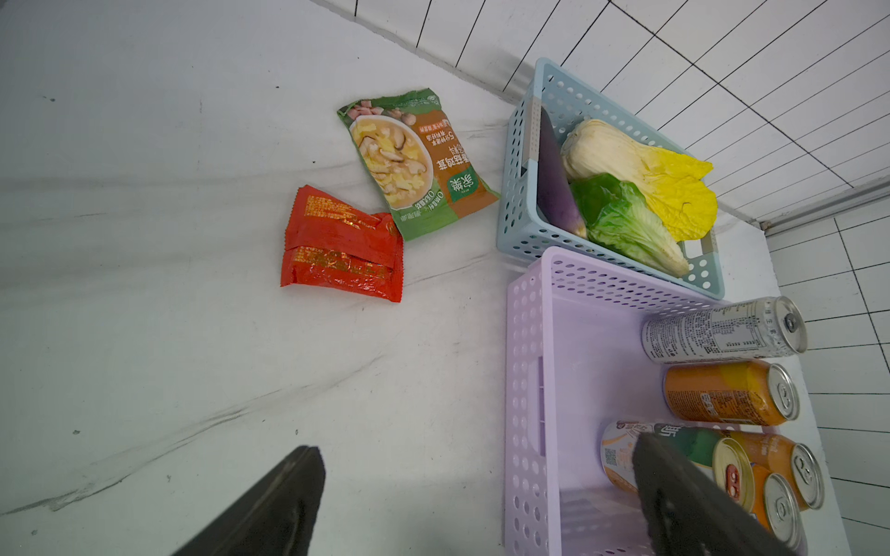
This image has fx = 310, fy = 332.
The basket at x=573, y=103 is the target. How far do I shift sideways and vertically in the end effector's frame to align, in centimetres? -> You'd move 14.5 cm right and 9.5 cm up.
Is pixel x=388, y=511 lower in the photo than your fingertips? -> Yep.
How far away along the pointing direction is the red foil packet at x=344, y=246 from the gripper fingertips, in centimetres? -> Looks like 17.8 cm.
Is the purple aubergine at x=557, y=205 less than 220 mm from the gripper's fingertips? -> Nope
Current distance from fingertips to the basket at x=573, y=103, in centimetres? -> Approximately 41.1 cm.
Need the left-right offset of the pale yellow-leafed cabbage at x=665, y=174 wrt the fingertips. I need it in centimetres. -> 25.8 cm right, approximately.
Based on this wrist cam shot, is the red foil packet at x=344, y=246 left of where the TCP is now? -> Yep
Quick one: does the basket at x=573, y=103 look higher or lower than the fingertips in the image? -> The basket at x=573, y=103 is higher in the image.
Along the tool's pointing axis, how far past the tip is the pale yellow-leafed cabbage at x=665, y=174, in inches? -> Looks like 13.2 in.
